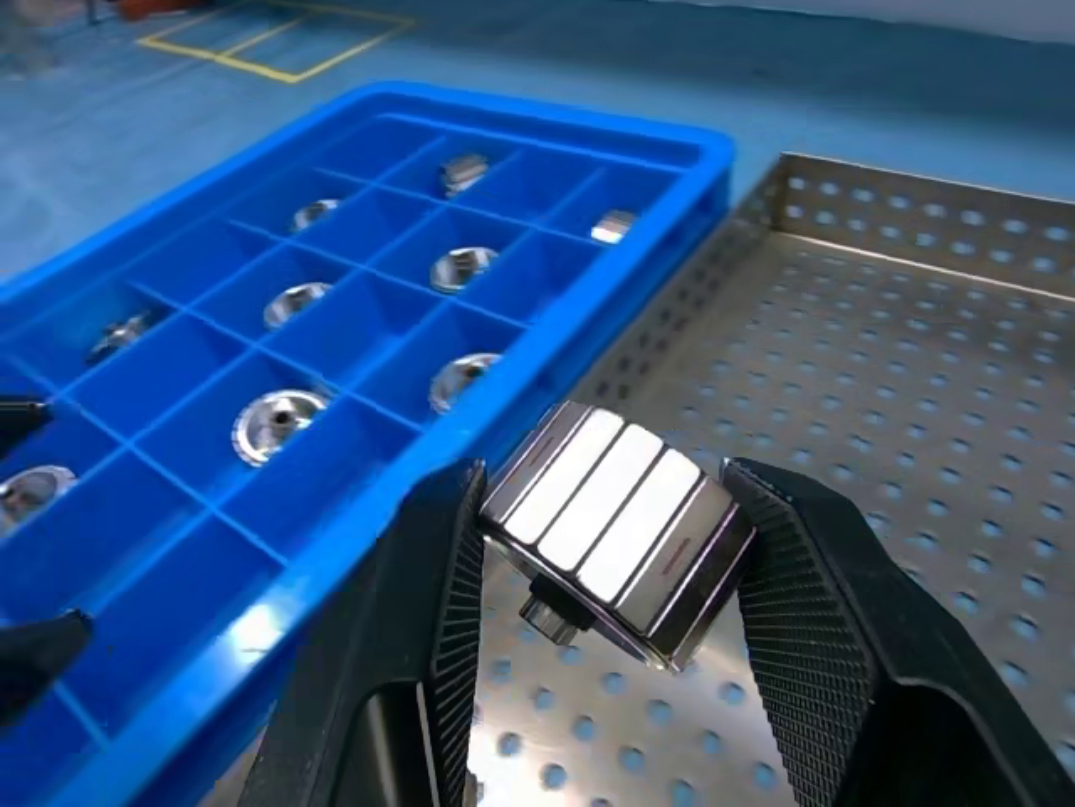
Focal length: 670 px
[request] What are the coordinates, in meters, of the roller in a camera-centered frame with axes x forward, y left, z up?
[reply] [0.085, -0.011, -0.016]
